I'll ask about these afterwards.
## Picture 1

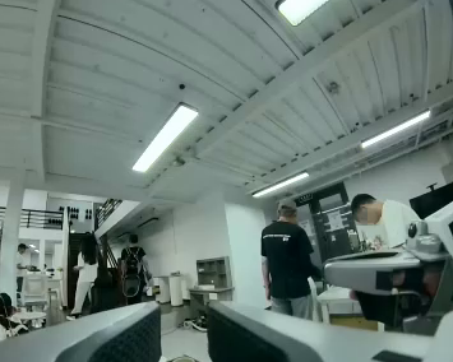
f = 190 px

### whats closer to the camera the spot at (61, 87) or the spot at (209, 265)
spot at (61, 87)

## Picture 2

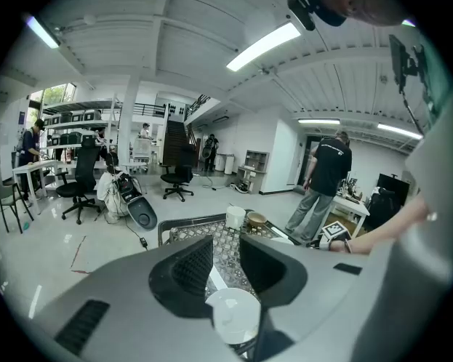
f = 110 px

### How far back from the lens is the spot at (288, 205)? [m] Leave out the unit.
2.84

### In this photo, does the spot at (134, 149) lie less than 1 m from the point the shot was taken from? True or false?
false

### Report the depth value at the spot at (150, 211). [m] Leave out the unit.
1.25

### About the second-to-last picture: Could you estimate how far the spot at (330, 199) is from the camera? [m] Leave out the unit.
5.10

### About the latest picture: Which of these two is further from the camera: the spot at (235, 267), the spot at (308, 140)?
spot at (308, 140)

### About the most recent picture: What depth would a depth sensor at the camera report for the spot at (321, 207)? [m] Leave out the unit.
1.13

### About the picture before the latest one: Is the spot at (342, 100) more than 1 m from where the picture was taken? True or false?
true

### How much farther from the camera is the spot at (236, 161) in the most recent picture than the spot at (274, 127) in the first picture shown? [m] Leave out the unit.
1.48

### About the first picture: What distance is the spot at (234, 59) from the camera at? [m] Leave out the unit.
1.73

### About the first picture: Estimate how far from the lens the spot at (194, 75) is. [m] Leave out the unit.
1.79

